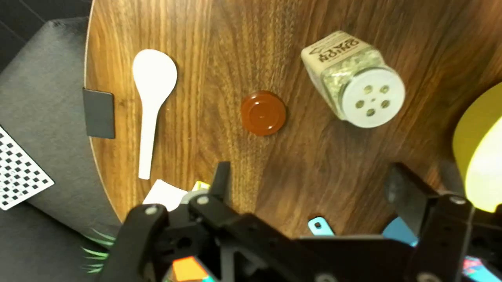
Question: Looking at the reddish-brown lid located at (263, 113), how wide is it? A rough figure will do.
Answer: Around 4 centimetres.

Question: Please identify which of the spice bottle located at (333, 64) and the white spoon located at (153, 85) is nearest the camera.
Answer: The spice bottle.

